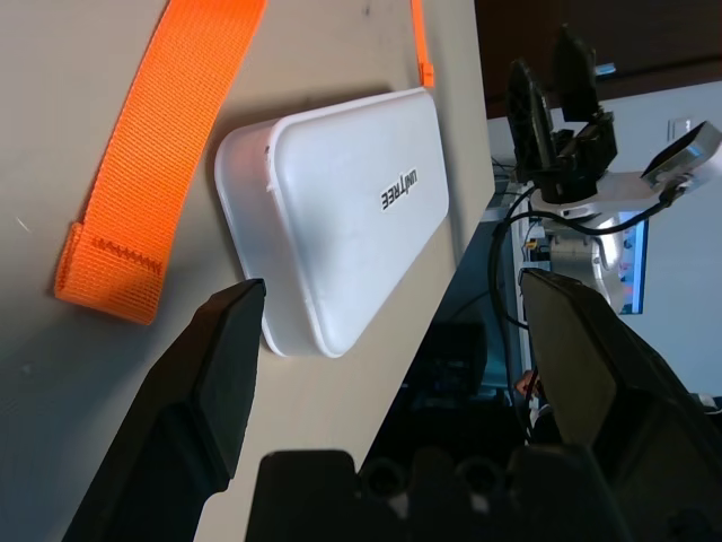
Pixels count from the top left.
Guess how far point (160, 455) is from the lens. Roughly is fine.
Looking through the camera, point (160, 455) is about 3 inches away.

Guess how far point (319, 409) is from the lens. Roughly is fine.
Looking through the camera, point (319, 409) is about 8 inches away.

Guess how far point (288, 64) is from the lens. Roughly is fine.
Looking through the camera, point (288, 64) is about 7 inches away.

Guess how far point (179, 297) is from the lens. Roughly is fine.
Looking through the camera, point (179, 297) is about 5 inches away.

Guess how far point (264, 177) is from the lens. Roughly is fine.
Looking through the camera, point (264, 177) is about 6 inches away.

